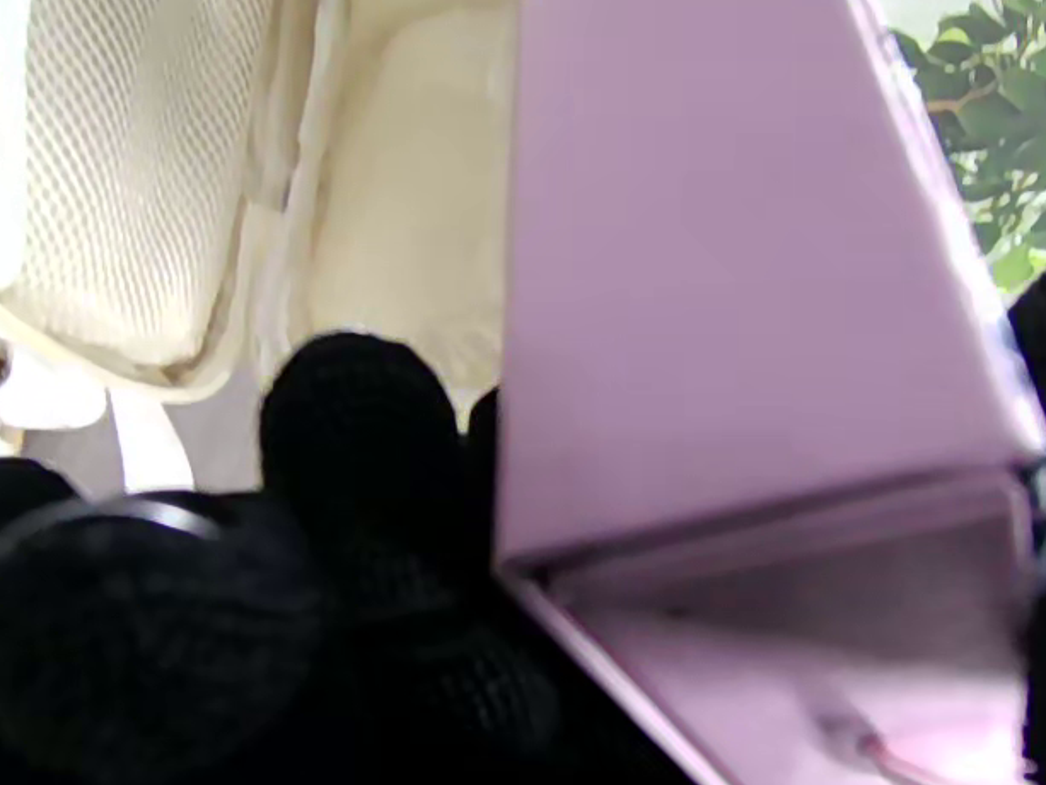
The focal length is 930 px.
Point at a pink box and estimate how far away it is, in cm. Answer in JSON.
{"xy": [778, 432], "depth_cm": 6.7}
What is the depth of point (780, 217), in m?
0.077
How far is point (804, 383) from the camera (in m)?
0.068
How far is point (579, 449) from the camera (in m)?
0.072
